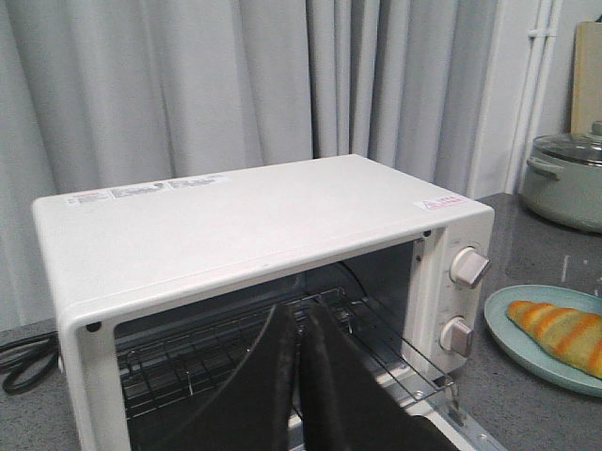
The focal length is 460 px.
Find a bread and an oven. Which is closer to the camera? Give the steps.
Bread: pixel (569, 333), depth ≈ 51.5 cm
Oven: pixel (172, 272), depth ≈ 29.3 cm
Depths: 29.3 < 51.5
Answer: oven
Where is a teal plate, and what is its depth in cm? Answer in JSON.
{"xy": [514, 342], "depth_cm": 54.8}
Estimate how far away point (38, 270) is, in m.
0.56
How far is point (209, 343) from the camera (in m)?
0.50
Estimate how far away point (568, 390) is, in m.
0.48
